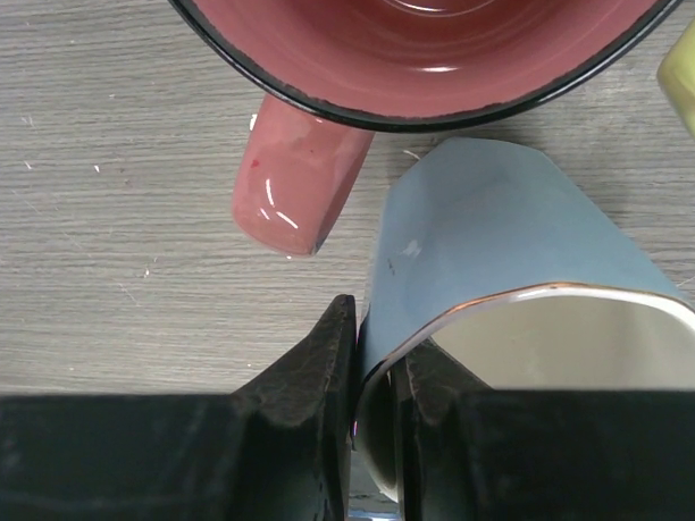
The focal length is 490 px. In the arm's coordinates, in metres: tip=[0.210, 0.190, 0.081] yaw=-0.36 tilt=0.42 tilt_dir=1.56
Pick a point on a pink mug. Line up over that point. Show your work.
Pink mug: pixel (408, 72)
Where the gripper would land: (401, 218)
Error right in the image ≈ 0.012 m
Error up in the image ≈ 0.074 m
Image right, in the arm's axes = (cos(yaw), sin(yaw)) = (cos(-0.36), sin(-0.36)) = (0.936, -0.352)
Image up, in the arm's axes = (-sin(yaw), cos(yaw)) = (0.352, 0.936)
Move = error right × image right + error up × image up = 0.012 × (0.936, -0.352) + 0.074 × (0.352, 0.936) = (0.037, 0.065) m
Target = tip + move = (0.210, 0.190) + (0.037, 0.065) = (0.247, 0.255) m
Length of the move = √(0.037² + 0.065²) = 0.075 m
Already lined up (within 0.02 m)? 0.075 ≥ 0.02, so no
